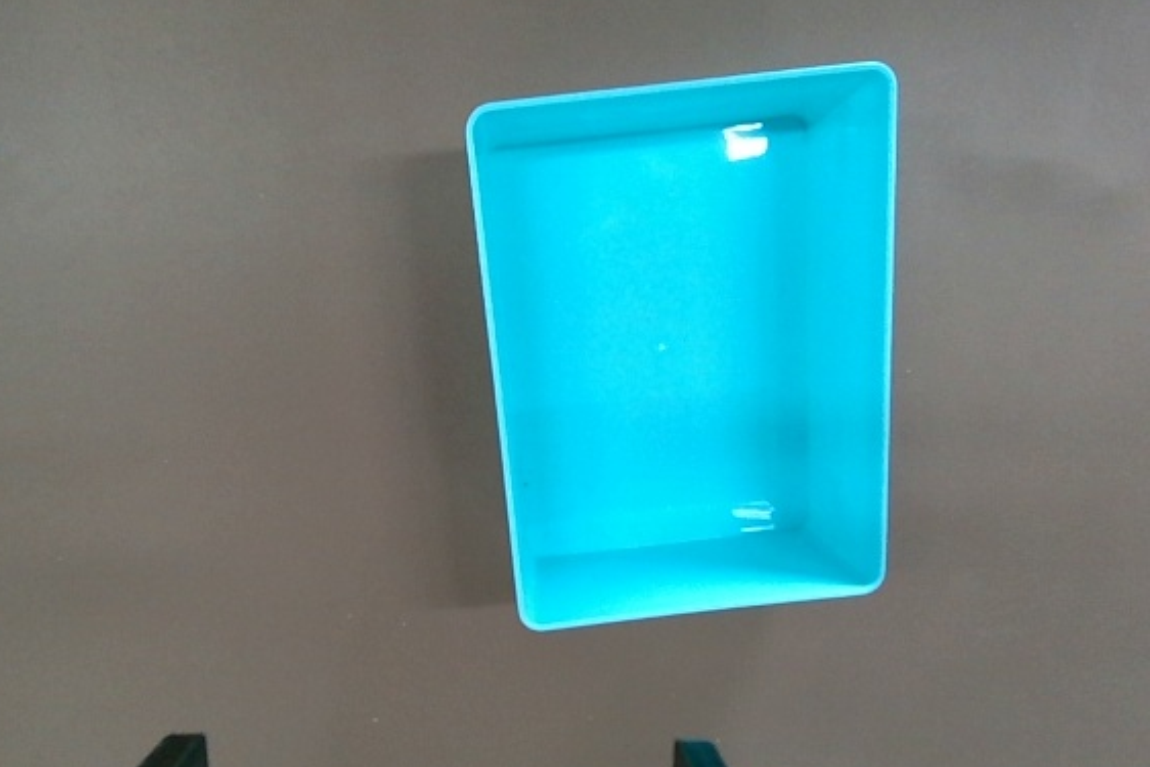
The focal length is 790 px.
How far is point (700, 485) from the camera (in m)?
0.598
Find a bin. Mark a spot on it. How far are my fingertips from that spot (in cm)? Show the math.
Where the fingertips would meet: pixel (448, 757), depth ≈ 16.4 cm
Bin: pixel (844, 342), depth ≈ 51.6 cm
Ahead = object depth − fingertip depth = 51.6 − 16.4 = 35.2 cm
Right of the fingertips ≈ 23.6 cm
Down from the fingertips ≈ -14.3 cm
Distance = √(ahead² + right² + down²) = √(35.2² + 23.6² + (-14.3)²) = 44.7 cm
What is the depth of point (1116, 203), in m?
0.551
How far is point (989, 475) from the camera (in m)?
0.602
